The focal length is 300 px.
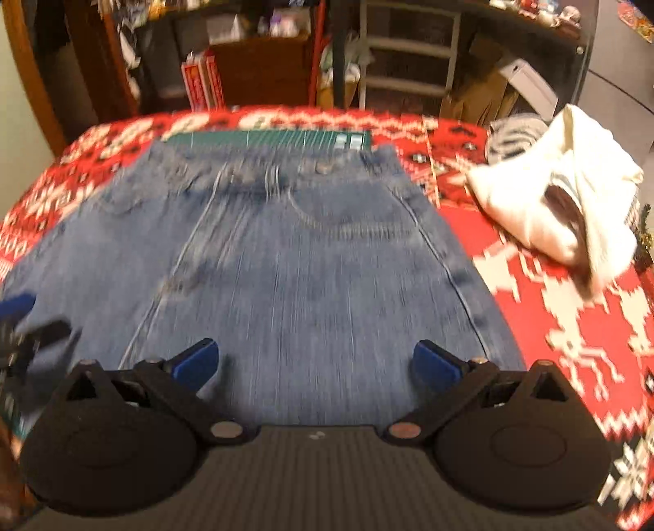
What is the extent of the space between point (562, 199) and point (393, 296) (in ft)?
0.549

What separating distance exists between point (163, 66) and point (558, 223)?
90.89 inches

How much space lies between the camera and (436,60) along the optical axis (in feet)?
3.552

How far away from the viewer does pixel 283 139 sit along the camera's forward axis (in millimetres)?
355

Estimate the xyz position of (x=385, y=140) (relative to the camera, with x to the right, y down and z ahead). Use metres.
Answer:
(0.087, -0.158, 0.348)

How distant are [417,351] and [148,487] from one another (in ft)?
0.385

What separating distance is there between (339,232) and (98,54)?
2274 mm

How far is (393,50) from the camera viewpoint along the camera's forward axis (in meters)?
1.108

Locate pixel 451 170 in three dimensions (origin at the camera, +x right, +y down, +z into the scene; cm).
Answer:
(15.2, -10.8, 30.3)

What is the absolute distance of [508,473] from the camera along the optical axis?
0.035 metres

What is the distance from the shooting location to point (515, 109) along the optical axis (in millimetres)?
875

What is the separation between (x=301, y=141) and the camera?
13.80 inches

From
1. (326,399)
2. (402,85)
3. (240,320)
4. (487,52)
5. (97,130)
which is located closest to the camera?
(326,399)

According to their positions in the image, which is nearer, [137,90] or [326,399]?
[326,399]

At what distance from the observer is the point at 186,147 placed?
352mm

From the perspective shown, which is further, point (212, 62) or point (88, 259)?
point (212, 62)

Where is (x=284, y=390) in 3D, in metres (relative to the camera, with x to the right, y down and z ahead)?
(-0.017, 0.070, 0.162)

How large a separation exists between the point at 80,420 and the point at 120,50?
1.781 meters

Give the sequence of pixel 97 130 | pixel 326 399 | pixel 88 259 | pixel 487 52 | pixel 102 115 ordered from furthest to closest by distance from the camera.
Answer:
pixel 102 115 → pixel 487 52 → pixel 97 130 → pixel 88 259 → pixel 326 399

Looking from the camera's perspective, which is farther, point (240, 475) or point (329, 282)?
point (329, 282)

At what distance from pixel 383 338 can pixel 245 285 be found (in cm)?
9.9

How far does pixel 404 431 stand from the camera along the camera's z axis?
5.5cm

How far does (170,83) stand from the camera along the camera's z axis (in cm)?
167.6
